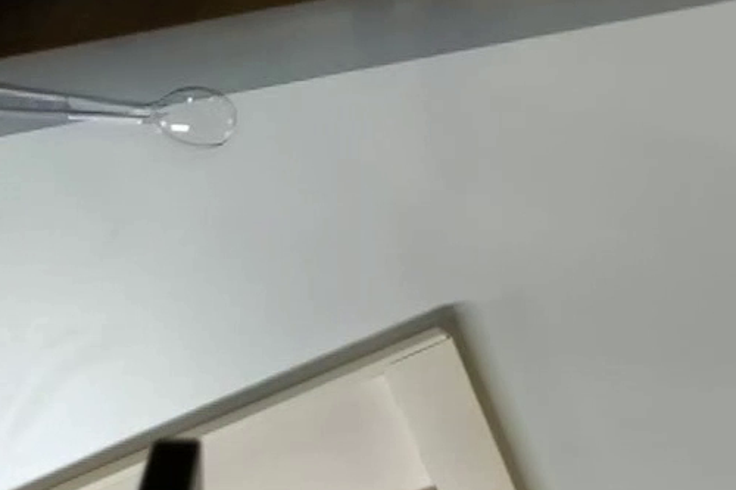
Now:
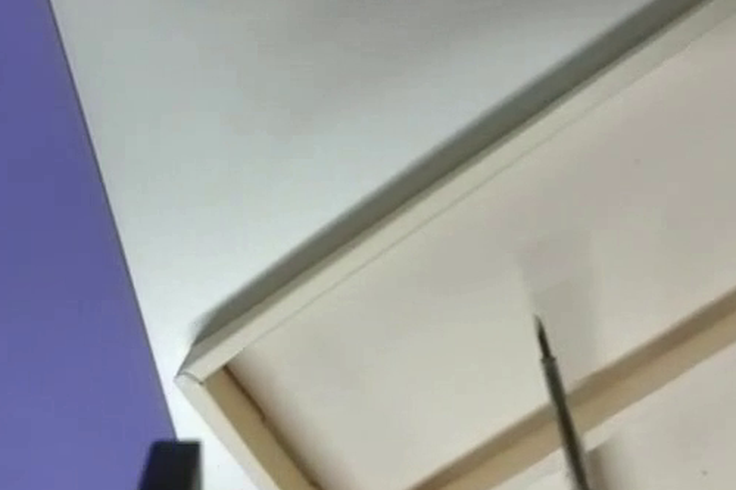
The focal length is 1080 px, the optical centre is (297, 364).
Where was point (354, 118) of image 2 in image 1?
[62, 423]
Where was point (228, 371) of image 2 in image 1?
out of view
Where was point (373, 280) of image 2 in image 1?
out of view
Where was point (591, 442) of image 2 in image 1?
out of view
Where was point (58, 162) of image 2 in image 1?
out of view
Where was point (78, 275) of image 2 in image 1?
out of view
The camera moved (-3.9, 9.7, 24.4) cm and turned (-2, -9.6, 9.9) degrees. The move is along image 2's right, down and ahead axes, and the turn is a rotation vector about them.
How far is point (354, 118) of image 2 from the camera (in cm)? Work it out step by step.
Same point in image 1: (62, 423)
Lens distortion: small
Corrected for the turn = (62, 423) rotated by (2, 9.6, -9.9) degrees = (256, 408)
Parallax in y = 408 - 118 = 290 px
Pixels from centre = 408 - 364 = 44 px
Depth = (focal length · move down - pixels from centre · move ahead) / parallax = (1080 · 9.7 - 44 · 24.4) / 290 = (10476 - 1073.6) / 290 = 9402.4 / 290 = 32.4 cm
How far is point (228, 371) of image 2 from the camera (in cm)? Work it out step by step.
Same point in image 1: out of view, so can't triangulate
Depth ≈ 34.6 cm
